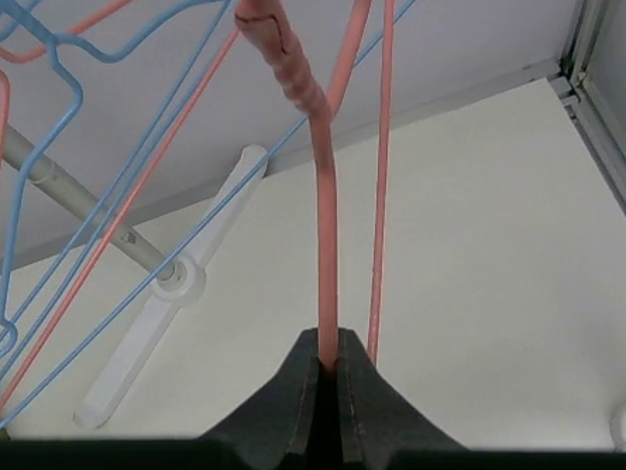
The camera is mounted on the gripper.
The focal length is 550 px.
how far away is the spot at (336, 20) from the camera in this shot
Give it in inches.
21.8 in

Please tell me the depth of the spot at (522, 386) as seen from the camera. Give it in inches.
20.5 in

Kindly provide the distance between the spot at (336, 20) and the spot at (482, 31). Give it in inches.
7.0 in

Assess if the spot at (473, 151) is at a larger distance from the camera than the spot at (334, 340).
yes

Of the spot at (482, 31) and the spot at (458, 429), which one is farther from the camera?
the spot at (482, 31)

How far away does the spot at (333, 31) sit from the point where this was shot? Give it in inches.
22.3 in

